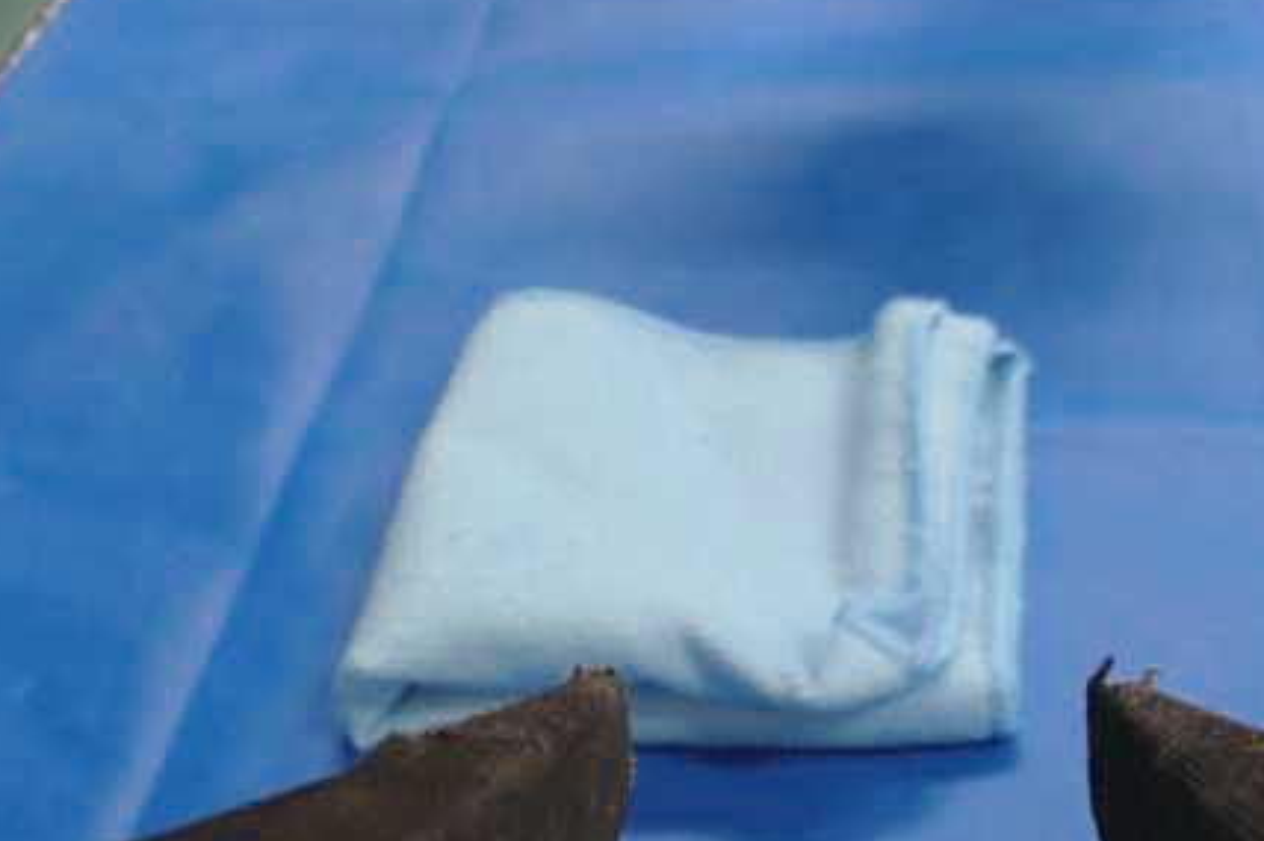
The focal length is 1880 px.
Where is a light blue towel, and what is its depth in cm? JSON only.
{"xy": [772, 529], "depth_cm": 45.0}
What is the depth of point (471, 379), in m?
0.474
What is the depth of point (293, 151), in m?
0.616
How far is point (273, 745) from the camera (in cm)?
41.6
